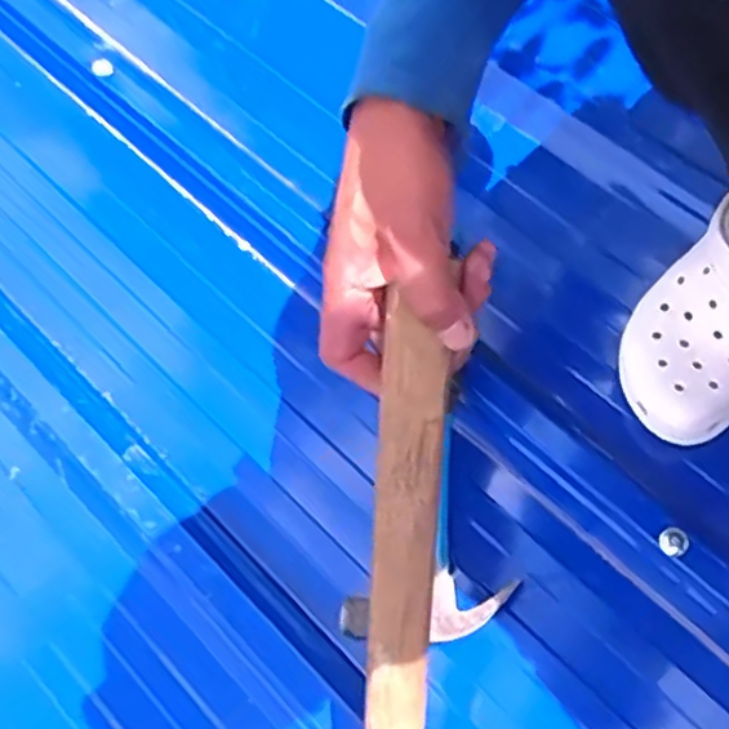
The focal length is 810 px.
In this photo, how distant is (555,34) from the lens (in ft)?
2.493

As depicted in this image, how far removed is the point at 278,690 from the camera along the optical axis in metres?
0.574

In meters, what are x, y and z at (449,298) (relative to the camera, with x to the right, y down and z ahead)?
(0.042, -0.031, 0.386)

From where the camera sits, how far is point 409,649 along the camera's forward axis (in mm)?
422

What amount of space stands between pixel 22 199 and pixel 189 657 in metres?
0.656

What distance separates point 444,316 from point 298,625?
29.6cm

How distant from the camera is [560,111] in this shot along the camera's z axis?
0.740m

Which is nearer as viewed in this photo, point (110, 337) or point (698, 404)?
point (698, 404)

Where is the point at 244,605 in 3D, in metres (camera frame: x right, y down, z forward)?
(-0.083, 0.175, 0.594)

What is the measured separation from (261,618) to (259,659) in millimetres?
29

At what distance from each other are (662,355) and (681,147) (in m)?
0.259

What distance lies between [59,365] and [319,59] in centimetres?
45.2

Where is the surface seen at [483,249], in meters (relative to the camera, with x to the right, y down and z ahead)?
(0.064, -0.059, 0.420)

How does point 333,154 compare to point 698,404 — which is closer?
point 698,404

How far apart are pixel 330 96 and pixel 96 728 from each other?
0.688 metres

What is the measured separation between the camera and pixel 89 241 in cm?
111.2

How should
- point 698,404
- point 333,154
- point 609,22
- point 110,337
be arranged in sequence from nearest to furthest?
point 698,404 < point 609,22 < point 333,154 < point 110,337

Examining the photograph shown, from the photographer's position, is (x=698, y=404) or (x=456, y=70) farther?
(x=698, y=404)

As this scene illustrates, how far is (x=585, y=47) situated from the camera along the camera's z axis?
30.14 inches

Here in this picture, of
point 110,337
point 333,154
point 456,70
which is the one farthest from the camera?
point 110,337

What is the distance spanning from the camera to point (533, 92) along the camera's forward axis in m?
0.743

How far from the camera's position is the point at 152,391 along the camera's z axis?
1.112 m

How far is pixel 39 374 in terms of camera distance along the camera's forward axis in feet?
2.350
